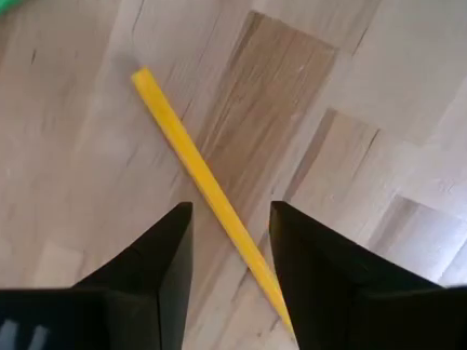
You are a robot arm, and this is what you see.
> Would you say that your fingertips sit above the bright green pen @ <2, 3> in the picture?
No.
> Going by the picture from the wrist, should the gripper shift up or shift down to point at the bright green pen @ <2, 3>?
Up, in the camera frame.
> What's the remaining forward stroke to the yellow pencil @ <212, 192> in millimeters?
35 millimetres ahead.
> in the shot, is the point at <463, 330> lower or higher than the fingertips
In the shot, the point at <463, 330> appears lower than the fingertips.
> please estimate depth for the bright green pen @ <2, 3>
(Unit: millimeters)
It's about 121 millimetres away.
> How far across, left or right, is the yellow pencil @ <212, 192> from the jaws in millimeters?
7 millimetres to the left, more or less.
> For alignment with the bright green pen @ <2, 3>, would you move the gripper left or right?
Hmm, left.
